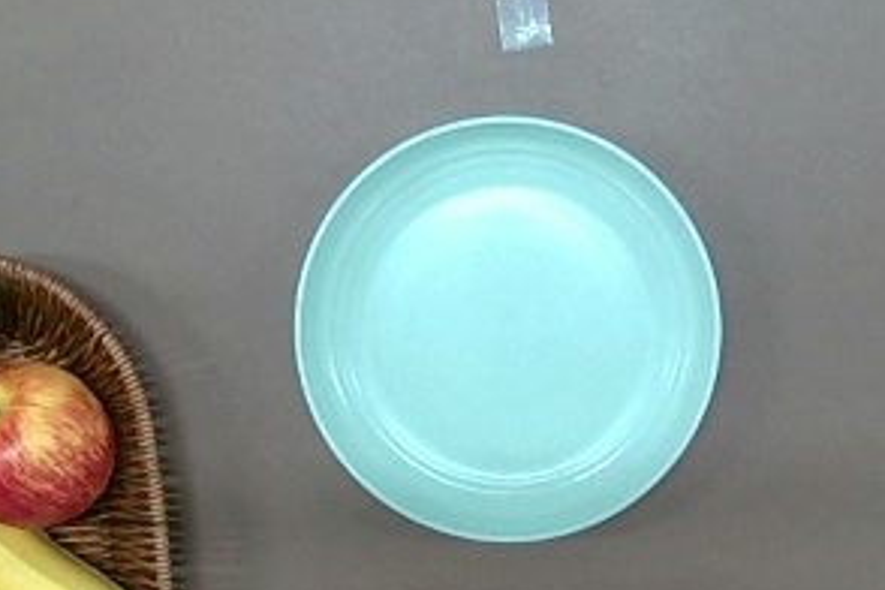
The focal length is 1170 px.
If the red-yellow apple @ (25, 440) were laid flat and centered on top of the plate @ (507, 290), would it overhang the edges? no
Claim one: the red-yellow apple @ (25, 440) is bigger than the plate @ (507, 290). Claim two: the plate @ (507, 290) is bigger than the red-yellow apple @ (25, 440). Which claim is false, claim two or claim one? claim one
